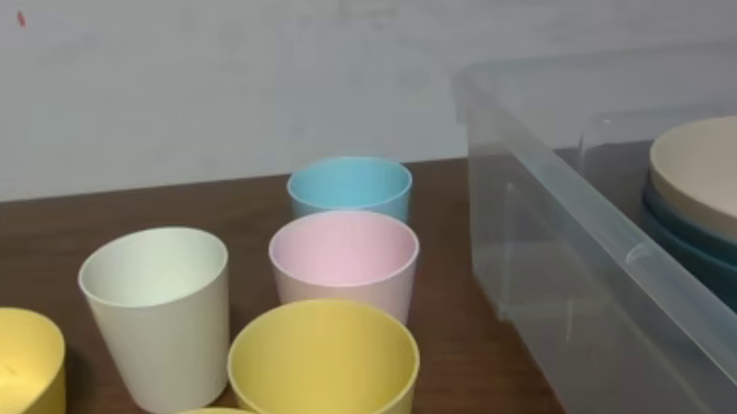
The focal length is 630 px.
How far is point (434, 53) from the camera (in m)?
0.558
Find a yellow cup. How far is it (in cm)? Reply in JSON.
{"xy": [325, 354], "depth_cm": 29.3}
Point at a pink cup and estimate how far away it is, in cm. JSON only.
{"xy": [343, 252], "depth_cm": 35.7}
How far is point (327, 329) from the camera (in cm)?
28.7
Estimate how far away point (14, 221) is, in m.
0.579
